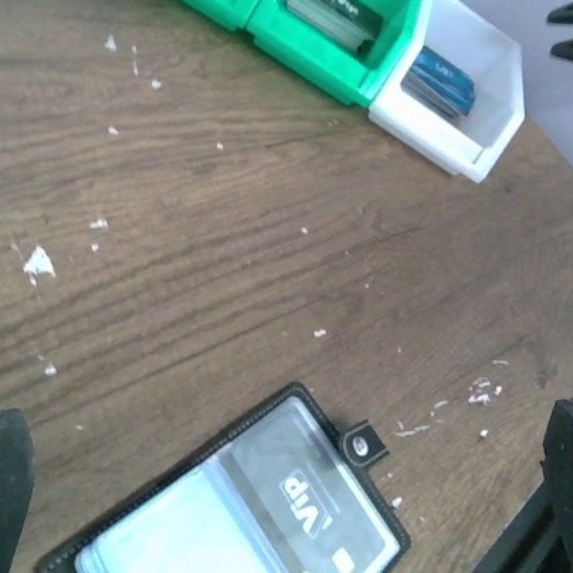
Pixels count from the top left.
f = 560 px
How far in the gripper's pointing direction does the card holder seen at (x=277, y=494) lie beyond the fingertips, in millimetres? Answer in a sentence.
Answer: Depth-wise, along the approach, the card holder seen at (x=277, y=494) lies in front of the fingers by 122 millimetres.
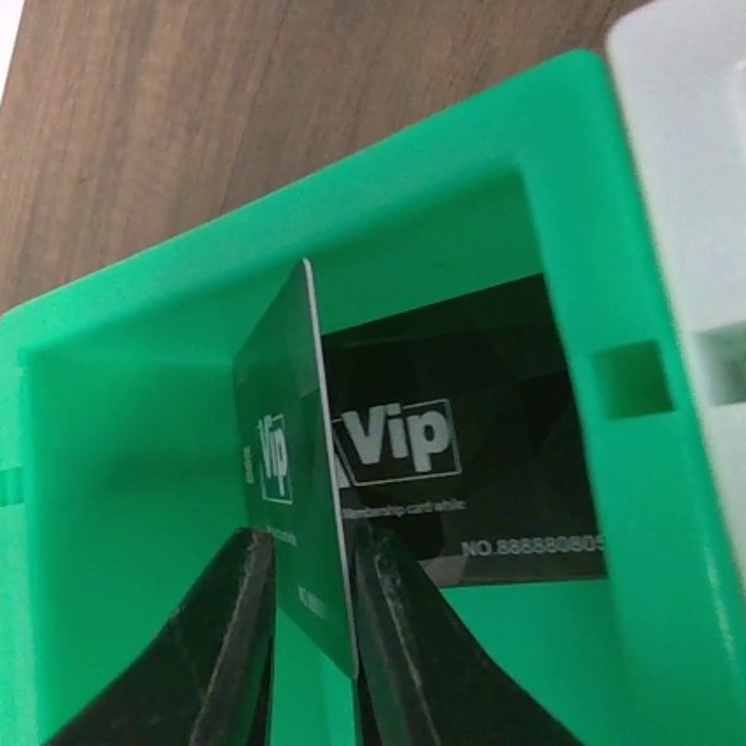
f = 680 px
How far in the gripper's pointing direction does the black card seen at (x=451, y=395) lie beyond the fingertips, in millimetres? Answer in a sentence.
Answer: Depth-wise, along the approach, the black card seen at (x=451, y=395) lies in front of the fingers by 45 millimetres.
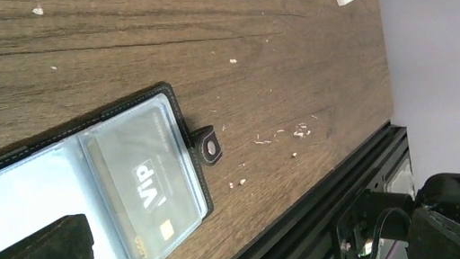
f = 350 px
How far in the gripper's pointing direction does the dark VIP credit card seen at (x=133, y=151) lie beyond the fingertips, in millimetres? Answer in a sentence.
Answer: Depth-wise, along the approach, the dark VIP credit card seen at (x=133, y=151) lies in front of the fingers by 105 millimetres.
